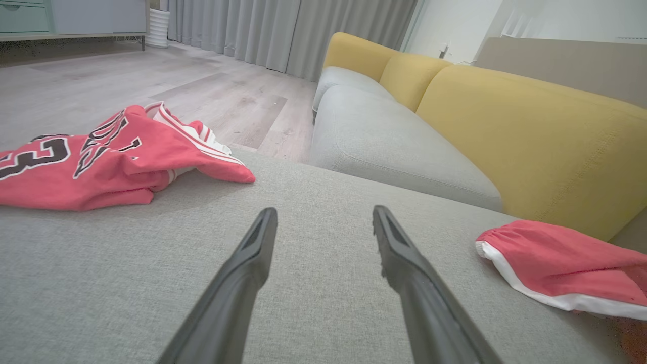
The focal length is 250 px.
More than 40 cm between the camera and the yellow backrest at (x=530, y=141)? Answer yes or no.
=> Yes.
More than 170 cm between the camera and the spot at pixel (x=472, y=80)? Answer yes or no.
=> No.
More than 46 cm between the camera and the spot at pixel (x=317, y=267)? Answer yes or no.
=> No.
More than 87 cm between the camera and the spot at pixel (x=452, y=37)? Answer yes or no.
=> Yes.
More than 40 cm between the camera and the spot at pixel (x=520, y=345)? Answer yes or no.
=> No.
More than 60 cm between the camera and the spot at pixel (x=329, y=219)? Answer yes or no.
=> No.
